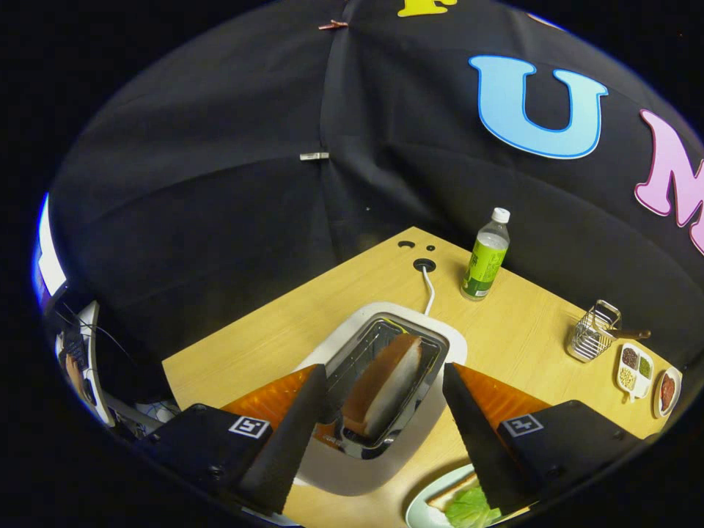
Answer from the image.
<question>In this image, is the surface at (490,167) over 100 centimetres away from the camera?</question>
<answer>no</answer>
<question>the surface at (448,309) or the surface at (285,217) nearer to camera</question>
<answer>the surface at (448,309)</answer>
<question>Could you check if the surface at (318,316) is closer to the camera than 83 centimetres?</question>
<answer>yes</answer>
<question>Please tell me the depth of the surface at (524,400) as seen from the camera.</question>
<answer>~7 centimetres</answer>
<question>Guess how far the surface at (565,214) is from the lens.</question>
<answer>~38 centimetres</answer>
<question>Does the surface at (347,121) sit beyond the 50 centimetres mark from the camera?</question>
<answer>yes</answer>
